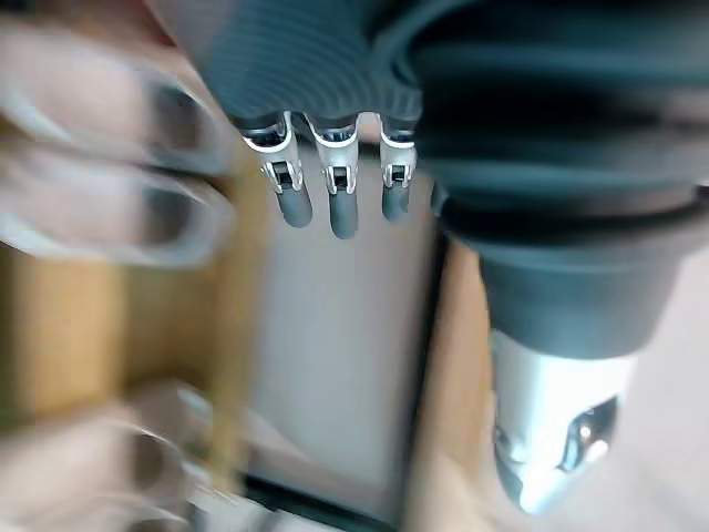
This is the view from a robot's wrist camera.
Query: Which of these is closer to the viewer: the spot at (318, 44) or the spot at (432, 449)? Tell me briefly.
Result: That would be the spot at (318, 44).
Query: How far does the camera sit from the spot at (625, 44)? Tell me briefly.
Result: Maybe 3.6 centimeters.
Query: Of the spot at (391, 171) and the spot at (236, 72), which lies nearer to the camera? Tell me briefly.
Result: Should be the spot at (236, 72).
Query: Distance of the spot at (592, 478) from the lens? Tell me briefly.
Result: Somewhere near 43.1 centimeters.
